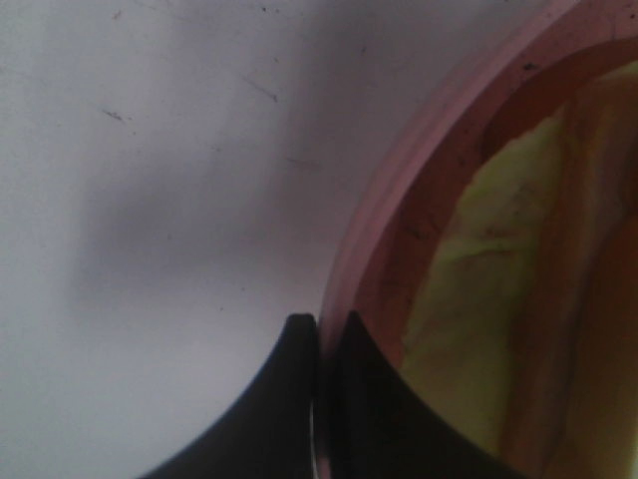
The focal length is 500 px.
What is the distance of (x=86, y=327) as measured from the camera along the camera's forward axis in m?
0.156

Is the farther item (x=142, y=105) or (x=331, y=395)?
(x=142, y=105)

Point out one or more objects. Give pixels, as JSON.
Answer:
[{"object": "pink plate", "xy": [384, 205]}, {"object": "sandwich", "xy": [498, 300]}]

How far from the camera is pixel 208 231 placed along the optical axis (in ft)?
0.510

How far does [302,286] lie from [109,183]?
0.070 m

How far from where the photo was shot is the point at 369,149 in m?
0.161

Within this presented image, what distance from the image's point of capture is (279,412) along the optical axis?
7.6cm

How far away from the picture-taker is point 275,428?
7.1cm

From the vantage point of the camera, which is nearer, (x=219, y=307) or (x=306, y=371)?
(x=306, y=371)

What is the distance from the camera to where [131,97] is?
13.6cm

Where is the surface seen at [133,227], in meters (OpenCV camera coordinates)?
(-0.055, 0.002, 0.149)

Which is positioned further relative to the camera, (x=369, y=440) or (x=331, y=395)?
(x=331, y=395)

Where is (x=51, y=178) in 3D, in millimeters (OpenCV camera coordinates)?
(-74, -12, 138)

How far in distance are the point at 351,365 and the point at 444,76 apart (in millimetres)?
105

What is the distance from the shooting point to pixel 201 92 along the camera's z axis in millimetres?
141

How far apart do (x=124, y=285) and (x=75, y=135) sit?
0.047 metres

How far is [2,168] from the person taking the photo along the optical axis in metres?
0.134

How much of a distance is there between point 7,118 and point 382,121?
10.5 centimetres
